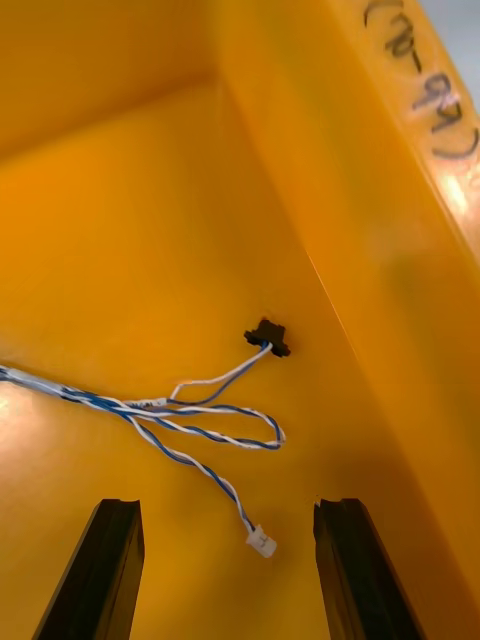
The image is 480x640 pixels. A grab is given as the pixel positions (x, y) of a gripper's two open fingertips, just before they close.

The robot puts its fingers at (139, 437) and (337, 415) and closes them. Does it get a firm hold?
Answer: No

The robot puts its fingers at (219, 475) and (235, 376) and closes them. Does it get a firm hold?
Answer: Yes

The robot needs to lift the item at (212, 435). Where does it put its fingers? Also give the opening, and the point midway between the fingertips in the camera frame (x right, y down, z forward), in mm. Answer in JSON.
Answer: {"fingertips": [[215, 477], [239, 374]], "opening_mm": 33, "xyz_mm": [-1, 34, 125]}

